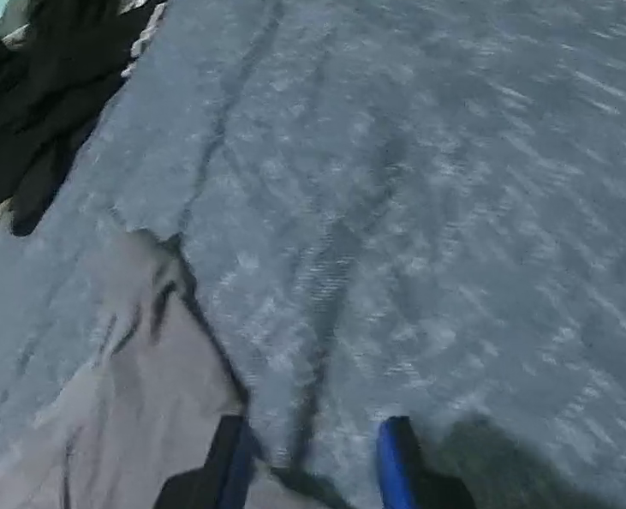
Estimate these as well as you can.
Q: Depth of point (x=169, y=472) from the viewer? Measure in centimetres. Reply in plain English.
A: Roughly 20.7 cm.
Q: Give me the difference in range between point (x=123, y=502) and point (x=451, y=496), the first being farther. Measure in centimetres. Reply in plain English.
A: Looks like 13.3 cm.
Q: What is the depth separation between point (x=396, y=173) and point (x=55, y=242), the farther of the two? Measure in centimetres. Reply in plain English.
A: By about 28.7 cm.
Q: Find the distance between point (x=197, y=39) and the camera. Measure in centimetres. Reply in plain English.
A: Estimated at 42.1 cm.
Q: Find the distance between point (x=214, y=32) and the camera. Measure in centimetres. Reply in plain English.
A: Depth: 39.6 cm.
